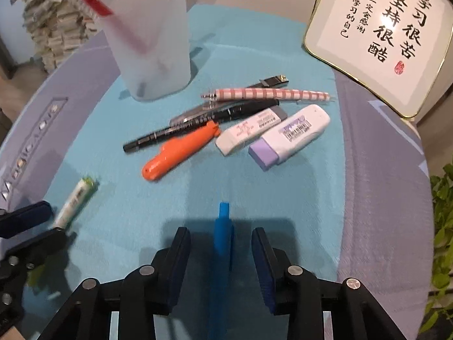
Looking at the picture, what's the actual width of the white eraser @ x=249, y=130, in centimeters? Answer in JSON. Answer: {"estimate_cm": 1.8}
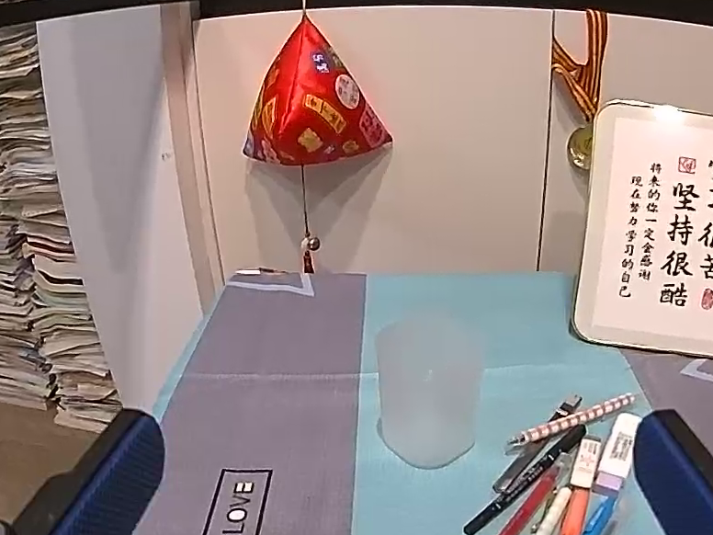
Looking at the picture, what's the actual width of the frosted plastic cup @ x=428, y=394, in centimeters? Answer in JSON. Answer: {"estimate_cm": 7.2}
